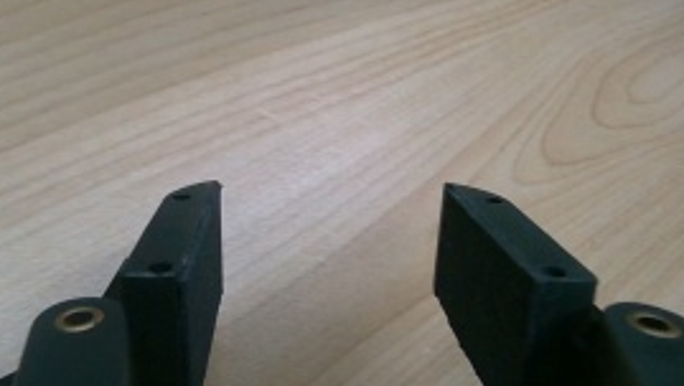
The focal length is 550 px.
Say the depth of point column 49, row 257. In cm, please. It's 11.5 centimetres away.
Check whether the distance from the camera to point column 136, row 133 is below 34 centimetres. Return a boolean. True
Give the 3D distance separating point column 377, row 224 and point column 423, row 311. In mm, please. Close to 24 millimetres.
